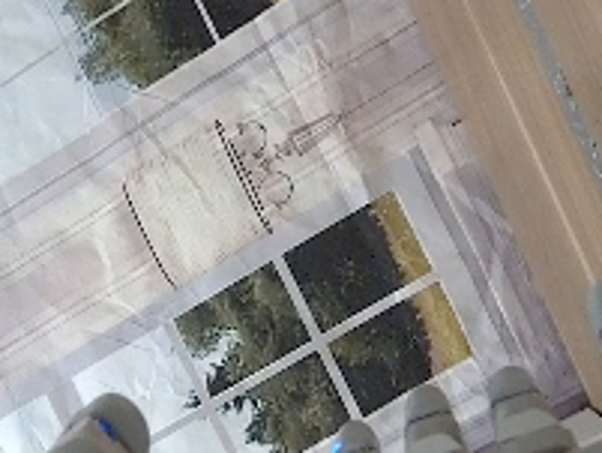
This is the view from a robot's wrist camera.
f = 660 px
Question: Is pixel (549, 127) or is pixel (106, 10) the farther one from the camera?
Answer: Pixel (106, 10) is the farther one.

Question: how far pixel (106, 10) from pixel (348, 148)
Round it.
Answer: Roughly 25 cm.

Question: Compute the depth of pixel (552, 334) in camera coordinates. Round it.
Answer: Around 58 cm.

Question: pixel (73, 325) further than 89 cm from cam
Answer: No

